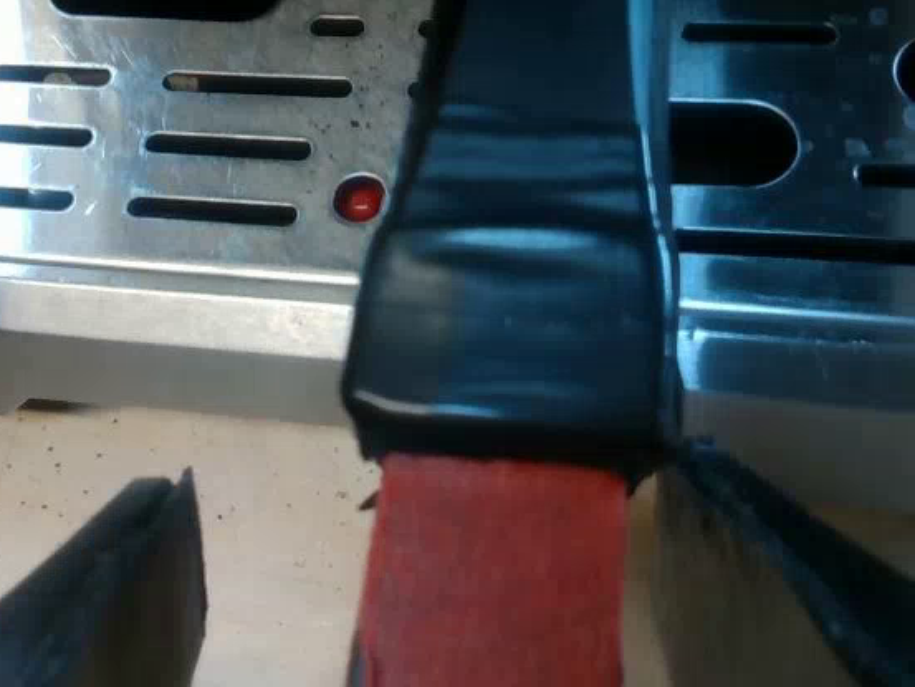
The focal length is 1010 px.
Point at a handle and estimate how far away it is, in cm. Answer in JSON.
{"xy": [526, 224], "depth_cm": 8.6}
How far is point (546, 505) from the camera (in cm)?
7.8
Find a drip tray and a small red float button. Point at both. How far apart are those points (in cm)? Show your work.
Drip tray: at (105, 91), depth ≈ 23.1 cm
Small red float button: at (358, 199), depth ≈ 21.0 cm
Offset in the image plane ≈ 6.4 cm
Depth offset = 23.1 − 21.0 = 2.1 cm
Distance = √(offset in the image plane² + depth offset²) = √(6.4² + 2.1²) = 6.7 cm
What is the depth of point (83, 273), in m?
0.213
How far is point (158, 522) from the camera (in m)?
0.107
